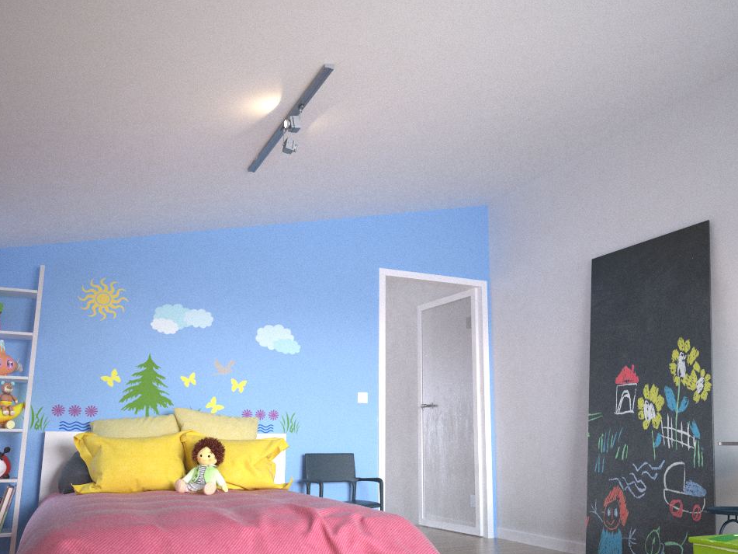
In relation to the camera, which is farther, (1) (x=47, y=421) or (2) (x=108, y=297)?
(2) (x=108, y=297)

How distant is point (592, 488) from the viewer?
432 cm

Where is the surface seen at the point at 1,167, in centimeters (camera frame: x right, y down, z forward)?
(-168, -50, 319)

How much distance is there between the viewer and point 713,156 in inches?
158

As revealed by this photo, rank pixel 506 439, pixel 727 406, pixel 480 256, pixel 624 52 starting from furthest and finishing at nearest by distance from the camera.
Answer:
pixel 480 256, pixel 506 439, pixel 727 406, pixel 624 52

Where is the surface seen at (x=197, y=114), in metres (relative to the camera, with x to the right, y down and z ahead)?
(-0.75, -0.71, 3.06)

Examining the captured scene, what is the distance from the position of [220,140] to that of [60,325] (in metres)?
1.93

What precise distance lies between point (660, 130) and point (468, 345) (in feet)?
7.87

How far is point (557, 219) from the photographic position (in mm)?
5234

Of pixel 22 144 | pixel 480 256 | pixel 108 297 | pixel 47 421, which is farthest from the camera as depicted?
pixel 480 256

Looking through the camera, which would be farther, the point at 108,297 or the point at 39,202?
the point at 108,297

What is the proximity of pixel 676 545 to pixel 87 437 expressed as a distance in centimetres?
336

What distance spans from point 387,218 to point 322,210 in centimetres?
72

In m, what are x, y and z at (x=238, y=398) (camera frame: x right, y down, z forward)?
(-0.92, 0.86, 4.85)

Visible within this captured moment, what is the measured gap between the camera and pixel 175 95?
2839 mm

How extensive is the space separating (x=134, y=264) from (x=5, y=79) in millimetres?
2395

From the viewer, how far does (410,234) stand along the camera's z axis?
5.74 m

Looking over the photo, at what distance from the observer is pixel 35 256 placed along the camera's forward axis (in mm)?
4501

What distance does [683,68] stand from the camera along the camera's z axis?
146 inches

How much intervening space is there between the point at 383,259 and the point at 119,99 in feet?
10.1

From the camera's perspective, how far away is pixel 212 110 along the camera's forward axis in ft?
10.00

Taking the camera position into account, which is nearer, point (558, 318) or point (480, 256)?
point (558, 318)

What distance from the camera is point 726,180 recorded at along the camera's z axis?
3.91 metres
